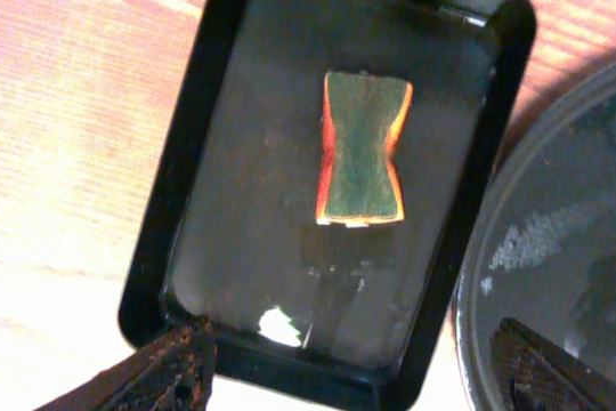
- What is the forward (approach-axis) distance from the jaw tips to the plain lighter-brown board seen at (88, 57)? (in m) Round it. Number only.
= 0.20
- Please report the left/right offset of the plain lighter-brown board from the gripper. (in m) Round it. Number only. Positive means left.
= 0.18
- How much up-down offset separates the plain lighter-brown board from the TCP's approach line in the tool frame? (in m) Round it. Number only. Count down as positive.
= -0.05
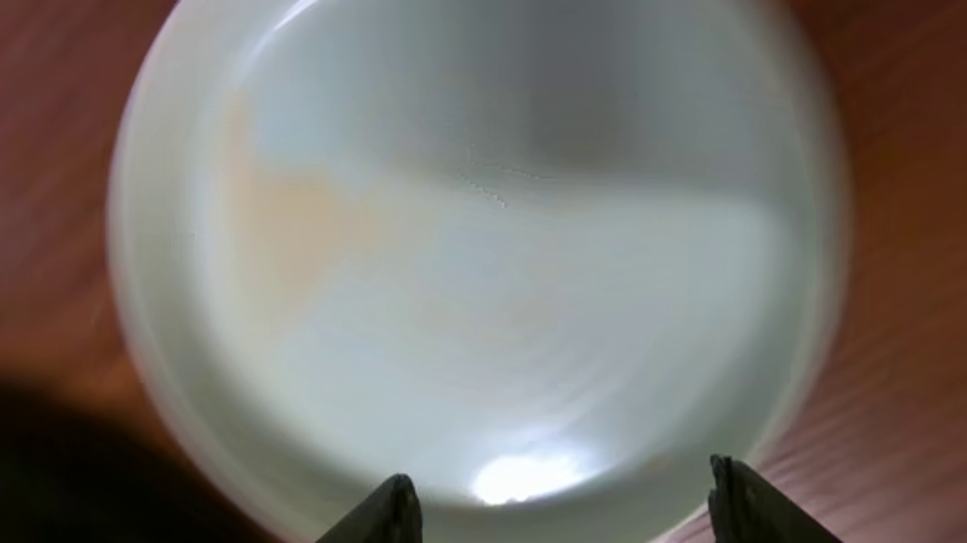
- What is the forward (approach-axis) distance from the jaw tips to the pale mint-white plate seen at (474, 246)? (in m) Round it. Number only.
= 0.09
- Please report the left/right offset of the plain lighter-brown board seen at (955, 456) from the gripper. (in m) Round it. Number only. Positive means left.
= -0.12
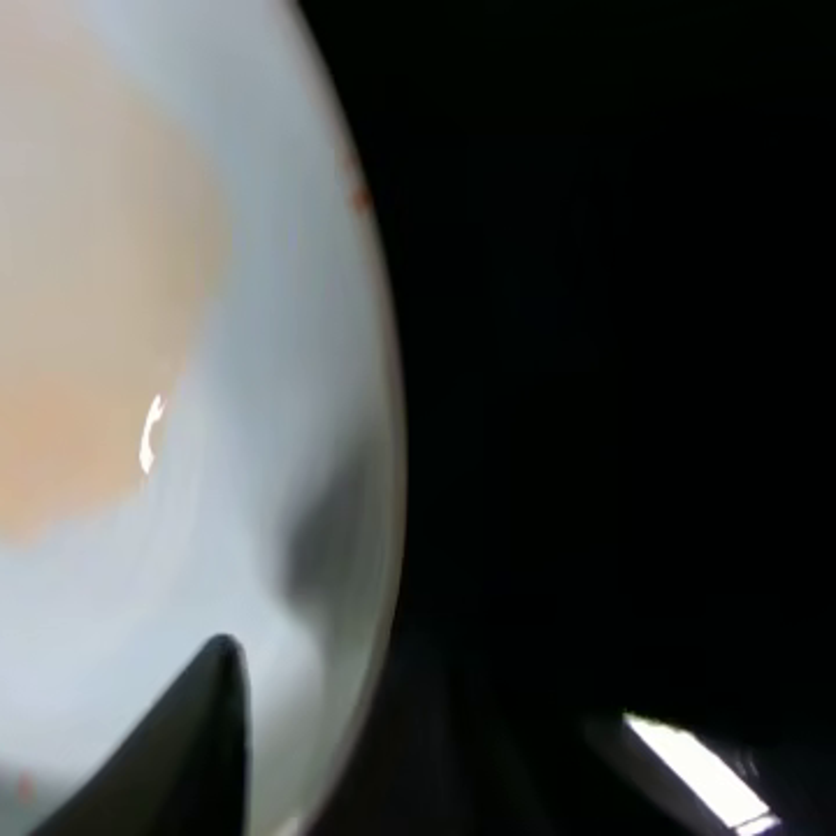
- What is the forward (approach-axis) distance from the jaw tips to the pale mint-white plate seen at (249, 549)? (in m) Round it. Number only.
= 0.02
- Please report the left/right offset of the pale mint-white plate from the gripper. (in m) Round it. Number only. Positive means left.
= 0.01
